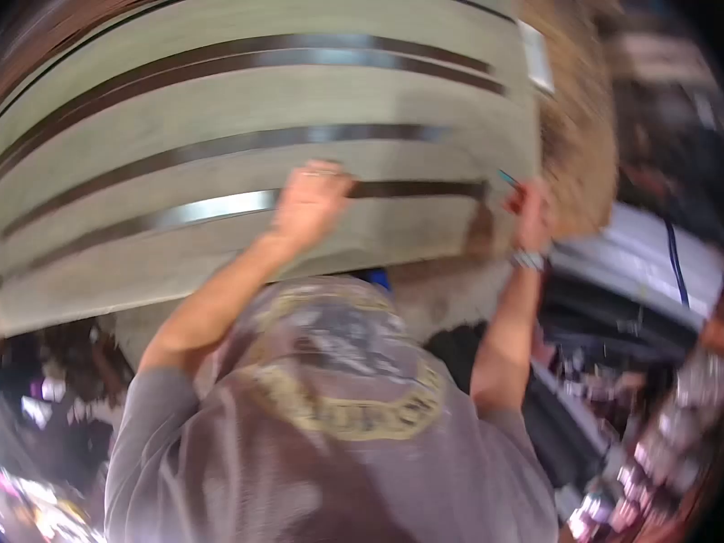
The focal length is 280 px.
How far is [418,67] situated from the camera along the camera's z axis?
0.408 m

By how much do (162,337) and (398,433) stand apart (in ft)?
0.944

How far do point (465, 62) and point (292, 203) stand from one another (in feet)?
1.533

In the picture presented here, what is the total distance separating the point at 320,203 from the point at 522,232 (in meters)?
0.302

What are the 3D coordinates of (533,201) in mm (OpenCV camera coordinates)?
(258, -106, 349)

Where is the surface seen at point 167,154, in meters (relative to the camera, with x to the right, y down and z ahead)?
(-0.316, -0.199, 0.348)

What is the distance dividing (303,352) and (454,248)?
0.417 m

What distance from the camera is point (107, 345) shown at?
1.125 meters

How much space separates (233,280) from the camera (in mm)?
346

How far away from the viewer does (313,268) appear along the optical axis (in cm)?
49.6

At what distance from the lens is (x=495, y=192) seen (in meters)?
0.506

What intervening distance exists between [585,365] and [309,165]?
296.6 centimetres

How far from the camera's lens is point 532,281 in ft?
1.200

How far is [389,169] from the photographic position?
1.426 feet

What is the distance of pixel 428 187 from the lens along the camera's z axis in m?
0.470

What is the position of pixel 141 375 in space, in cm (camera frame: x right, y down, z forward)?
(-25.7, 12.1, 23.2)

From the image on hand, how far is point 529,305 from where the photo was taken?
0.365m
